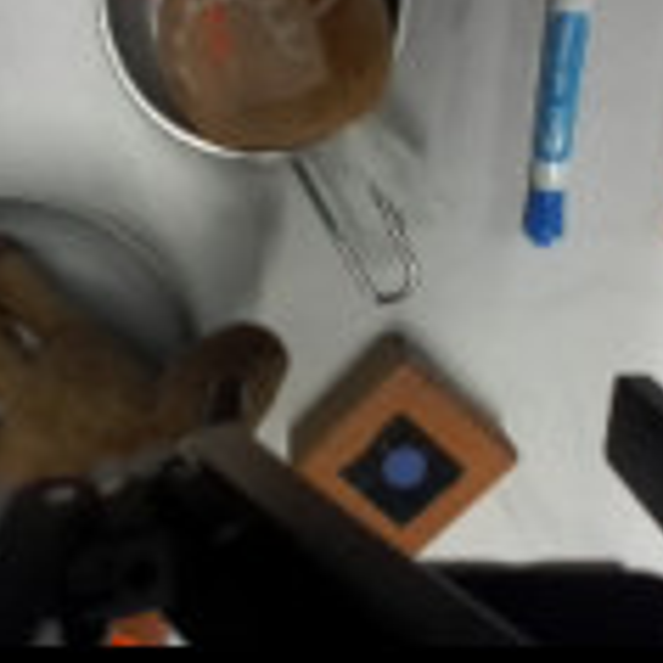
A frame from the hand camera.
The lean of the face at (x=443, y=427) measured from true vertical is 90°.
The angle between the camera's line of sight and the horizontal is 72°.
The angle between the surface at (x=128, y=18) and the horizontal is 19°.
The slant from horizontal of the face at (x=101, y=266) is 7°.
